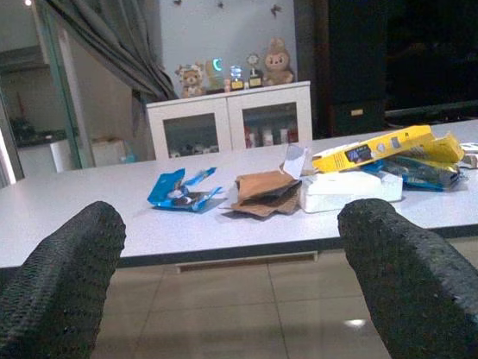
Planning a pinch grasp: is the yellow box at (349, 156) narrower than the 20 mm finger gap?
no
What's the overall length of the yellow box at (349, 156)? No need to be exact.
approx. 187 mm
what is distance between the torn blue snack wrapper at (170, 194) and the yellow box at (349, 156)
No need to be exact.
approx. 314 mm
